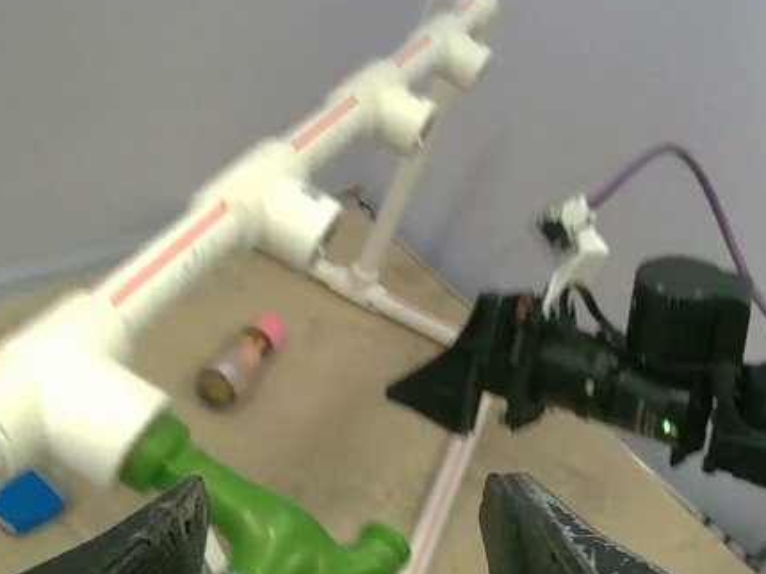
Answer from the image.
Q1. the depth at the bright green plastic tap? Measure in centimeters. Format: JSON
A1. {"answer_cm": 24}

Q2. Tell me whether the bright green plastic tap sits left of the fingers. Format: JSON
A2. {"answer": true}

